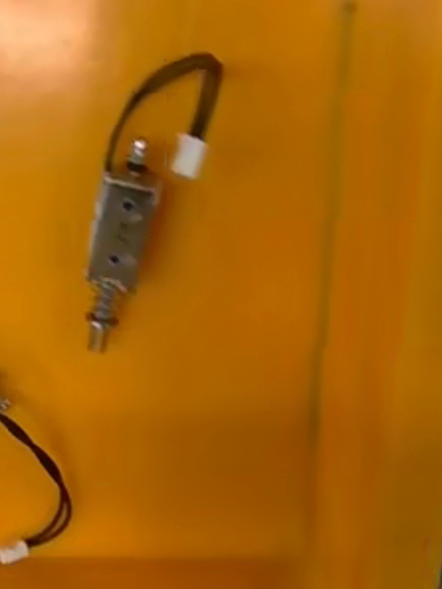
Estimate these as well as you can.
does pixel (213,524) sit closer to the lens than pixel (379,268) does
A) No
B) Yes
A)

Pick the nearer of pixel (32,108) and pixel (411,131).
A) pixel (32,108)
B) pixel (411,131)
B)

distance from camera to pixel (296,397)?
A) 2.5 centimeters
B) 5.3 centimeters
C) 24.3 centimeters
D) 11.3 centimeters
C)

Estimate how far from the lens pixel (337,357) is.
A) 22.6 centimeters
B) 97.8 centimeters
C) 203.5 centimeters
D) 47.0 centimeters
A)

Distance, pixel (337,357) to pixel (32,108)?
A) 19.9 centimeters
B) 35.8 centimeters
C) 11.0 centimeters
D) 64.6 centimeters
C)

